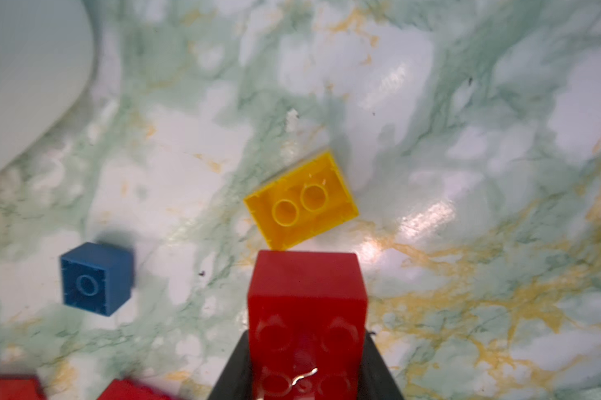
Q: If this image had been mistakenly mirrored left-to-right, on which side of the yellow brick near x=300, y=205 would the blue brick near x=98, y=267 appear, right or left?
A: Right.
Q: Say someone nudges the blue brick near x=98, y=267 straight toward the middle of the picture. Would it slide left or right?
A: Right.
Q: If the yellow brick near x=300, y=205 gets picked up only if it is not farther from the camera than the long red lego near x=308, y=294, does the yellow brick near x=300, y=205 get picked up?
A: No.
